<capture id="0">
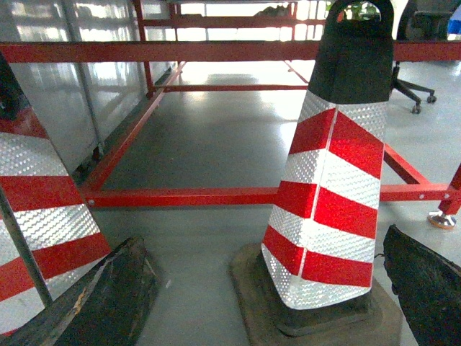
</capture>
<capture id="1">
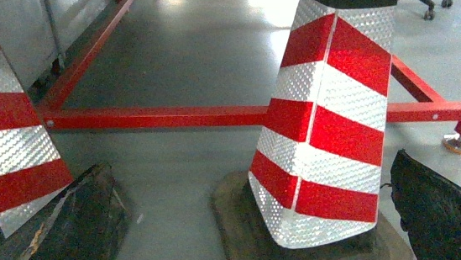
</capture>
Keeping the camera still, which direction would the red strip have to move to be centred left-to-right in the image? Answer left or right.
left
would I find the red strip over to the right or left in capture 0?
right
